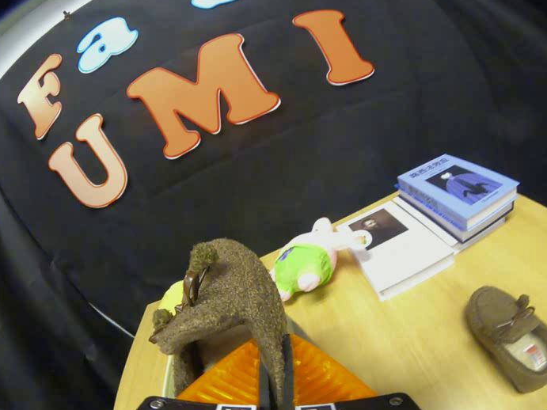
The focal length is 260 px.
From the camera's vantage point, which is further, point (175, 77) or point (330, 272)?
point (175, 77)

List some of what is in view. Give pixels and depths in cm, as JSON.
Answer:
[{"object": "orange translucent plastic storage box", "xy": [318, 383], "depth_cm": 8.2}, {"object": "wooden bench", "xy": [396, 336], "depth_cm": 32.4}]

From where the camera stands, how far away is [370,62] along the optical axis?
24.76 inches

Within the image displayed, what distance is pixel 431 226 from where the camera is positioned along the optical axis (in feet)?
1.527

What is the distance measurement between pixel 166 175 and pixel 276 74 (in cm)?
45.7

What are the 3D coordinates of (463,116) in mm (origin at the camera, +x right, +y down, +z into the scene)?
(660, -378, 683)

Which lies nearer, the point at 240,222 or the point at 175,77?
the point at 175,77

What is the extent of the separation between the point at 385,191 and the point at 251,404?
820 millimetres

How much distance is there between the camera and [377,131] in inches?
28.14

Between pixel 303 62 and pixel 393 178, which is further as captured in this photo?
pixel 393 178

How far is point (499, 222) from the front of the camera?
37.5 cm

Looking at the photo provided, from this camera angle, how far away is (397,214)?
56.0 centimetres

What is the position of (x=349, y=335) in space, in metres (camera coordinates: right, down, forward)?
(0.129, 0.250, 0.371)

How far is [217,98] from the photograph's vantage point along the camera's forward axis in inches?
25.73

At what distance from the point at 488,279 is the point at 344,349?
0.288 metres

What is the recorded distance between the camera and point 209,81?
2.076 feet

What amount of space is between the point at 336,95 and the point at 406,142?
0.281 metres

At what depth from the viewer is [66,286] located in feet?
2.474
